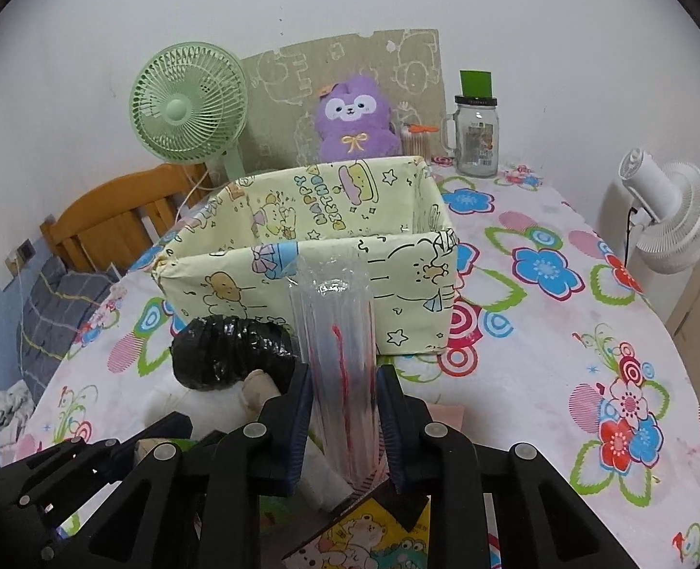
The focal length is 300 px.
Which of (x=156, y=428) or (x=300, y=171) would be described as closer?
(x=156, y=428)

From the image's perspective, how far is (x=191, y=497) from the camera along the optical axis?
0.186ft

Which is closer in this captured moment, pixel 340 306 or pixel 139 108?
pixel 340 306

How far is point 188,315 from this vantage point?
19.1 centimetres

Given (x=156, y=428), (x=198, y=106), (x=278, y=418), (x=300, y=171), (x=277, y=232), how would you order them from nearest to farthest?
(x=278, y=418) < (x=156, y=428) < (x=300, y=171) < (x=277, y=232) < (x=198, y=106)

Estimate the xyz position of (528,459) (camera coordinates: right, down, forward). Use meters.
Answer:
(0.048, 0.045, 0.058)

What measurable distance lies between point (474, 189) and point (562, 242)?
0.576 ft

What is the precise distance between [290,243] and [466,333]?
14.7 cm

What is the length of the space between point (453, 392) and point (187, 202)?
73.7 centimetres

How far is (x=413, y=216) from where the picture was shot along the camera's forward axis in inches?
11.32

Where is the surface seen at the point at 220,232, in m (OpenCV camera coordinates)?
(-0.118, -0.049, 0.251)

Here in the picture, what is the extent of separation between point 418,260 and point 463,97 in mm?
403

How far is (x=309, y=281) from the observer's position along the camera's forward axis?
0.100 meters

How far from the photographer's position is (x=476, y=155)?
1.413ft

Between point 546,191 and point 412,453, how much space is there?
492 mm

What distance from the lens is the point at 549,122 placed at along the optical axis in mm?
474

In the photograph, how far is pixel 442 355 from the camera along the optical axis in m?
0.203

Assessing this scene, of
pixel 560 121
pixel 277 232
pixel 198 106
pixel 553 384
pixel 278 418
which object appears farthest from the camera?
pixel 560 121

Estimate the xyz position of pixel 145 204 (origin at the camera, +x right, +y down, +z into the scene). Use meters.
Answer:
(-0.574, -0.234, 0.675)

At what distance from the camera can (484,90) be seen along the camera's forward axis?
1.190 feet

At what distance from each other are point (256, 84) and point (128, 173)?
458mm

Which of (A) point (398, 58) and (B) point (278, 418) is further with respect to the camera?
(A) point (398, 58)

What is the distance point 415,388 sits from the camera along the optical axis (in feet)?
0.609
